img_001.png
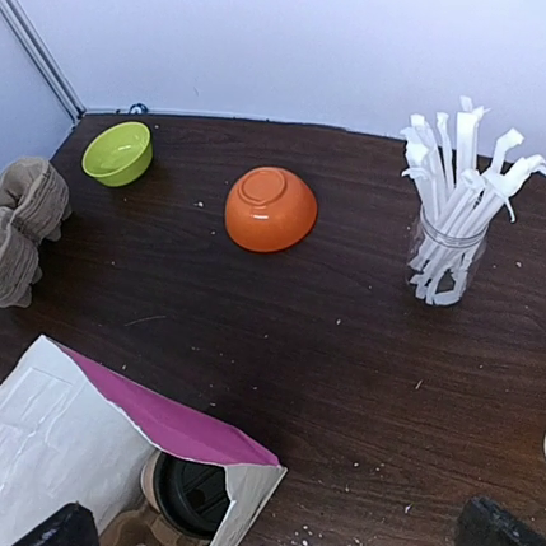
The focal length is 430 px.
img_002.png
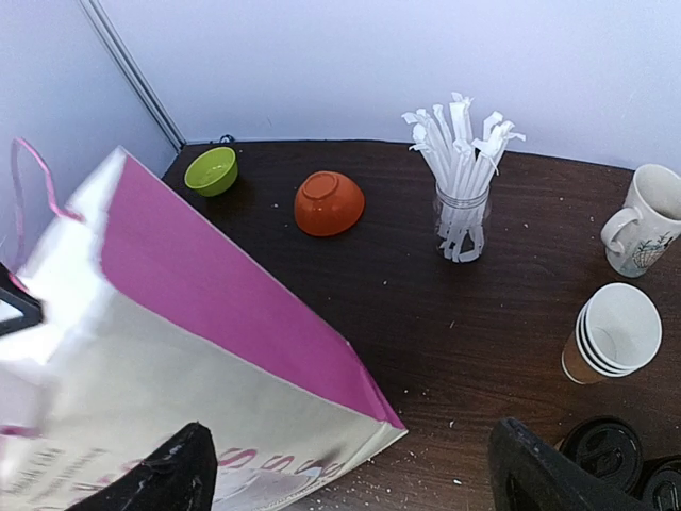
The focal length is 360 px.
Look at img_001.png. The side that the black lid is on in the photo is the left.
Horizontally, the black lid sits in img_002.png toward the right.
